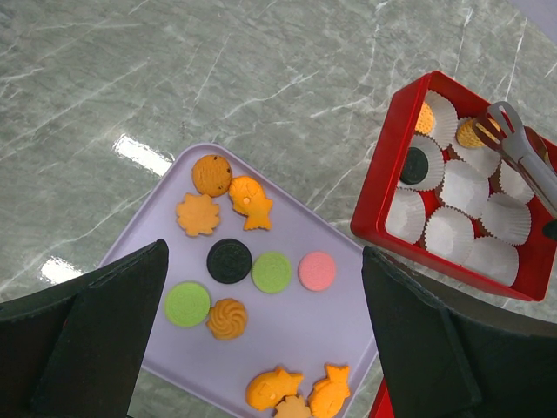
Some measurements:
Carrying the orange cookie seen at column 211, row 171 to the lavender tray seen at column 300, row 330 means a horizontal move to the right in the frame.
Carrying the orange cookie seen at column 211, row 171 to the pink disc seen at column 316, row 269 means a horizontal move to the right in the frame.
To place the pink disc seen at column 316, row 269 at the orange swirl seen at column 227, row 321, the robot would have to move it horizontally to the left in the image.
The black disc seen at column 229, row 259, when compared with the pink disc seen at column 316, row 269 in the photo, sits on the left.
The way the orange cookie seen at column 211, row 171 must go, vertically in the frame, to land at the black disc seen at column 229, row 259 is down.
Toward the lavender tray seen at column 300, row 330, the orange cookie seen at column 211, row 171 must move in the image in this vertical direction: down.
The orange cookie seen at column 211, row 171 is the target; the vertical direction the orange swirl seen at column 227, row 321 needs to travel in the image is up.
